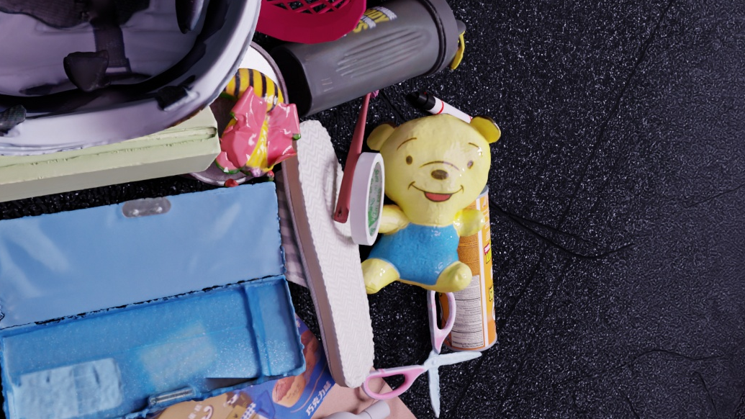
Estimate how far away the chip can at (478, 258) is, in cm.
86.7
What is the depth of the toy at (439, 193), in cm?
76.2
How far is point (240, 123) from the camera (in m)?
0.56
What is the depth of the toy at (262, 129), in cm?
56.4
